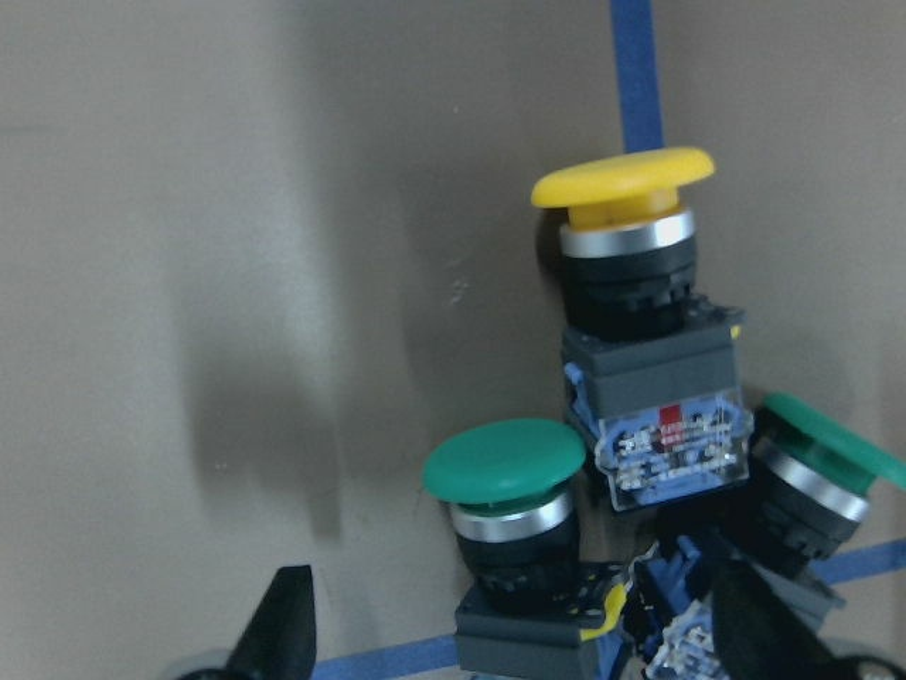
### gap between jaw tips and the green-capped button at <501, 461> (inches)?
about 1.3 in

